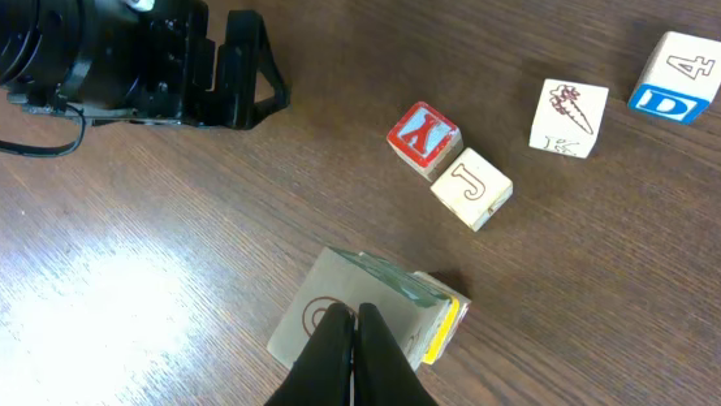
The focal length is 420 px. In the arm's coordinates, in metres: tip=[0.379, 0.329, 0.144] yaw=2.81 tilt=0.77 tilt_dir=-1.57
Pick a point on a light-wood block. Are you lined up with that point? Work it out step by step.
Light-wood block: pixel (473, 186)
Where the gripper would land if it went straight down: (436, 308)
Gap right in the image ~ 0.025 m
Gap up in the image ~ 0.062 m
Image right, in the arm's axes = (cos(yaw), sin(yaw)) = (cos(2.81), sin(2.81)) = (-0.946, 0.326)
Image up, in the arm's axes = (-sin(yaw), cos(yaw)) = (-0.326, -0.946)
Move = gap right * image right + gap up * image up = 0.025 * (-0.946, 0.326) + 0.062 * (-0.326, -0.946) = (-0.044, -0.051) m
New position = tip + move = (0.379, 0.329) + (-0.044, -0.051) = (0.335, 0.278) m
Distance to move = sqrt((-0.044)**2 + (-0.051)**2) = 0.067 m
Lined up (within 0.02 m)? 0.067 >= 0.02, so no
